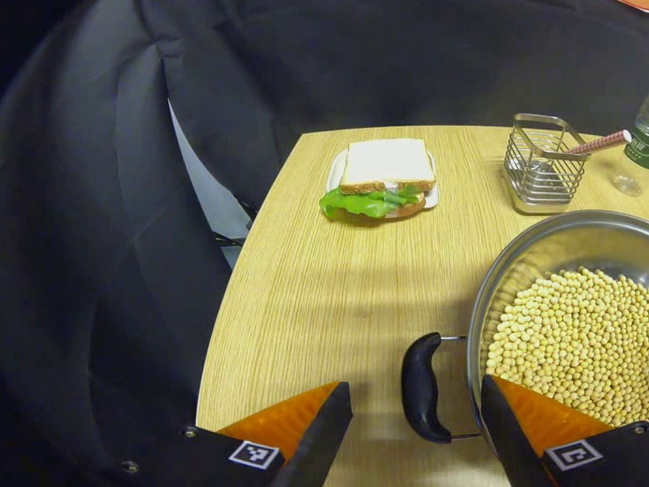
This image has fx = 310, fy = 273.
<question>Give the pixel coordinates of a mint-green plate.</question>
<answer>No mint-green plate in view</answer>
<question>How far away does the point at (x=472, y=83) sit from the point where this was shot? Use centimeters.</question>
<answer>41.2 centimeters</answer>
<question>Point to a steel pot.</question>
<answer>(x=608, y=239)</answer>
